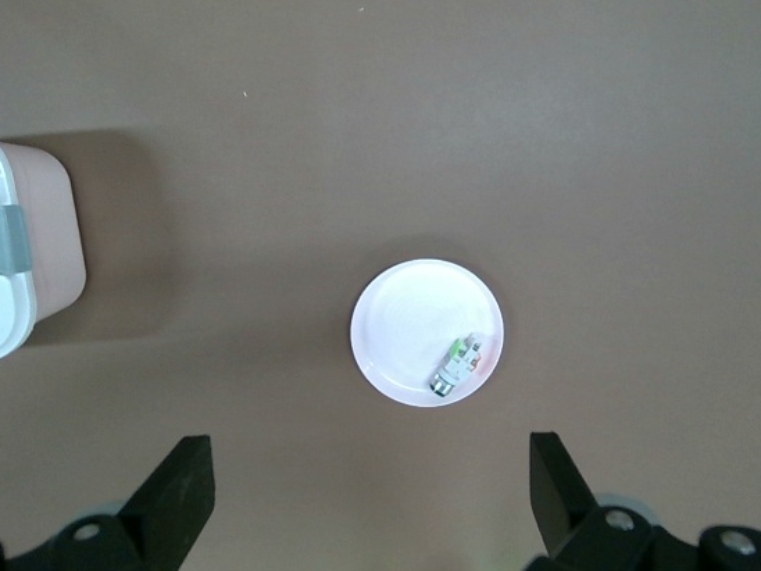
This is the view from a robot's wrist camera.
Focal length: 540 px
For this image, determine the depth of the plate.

656 mm.

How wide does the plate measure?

185 mm.

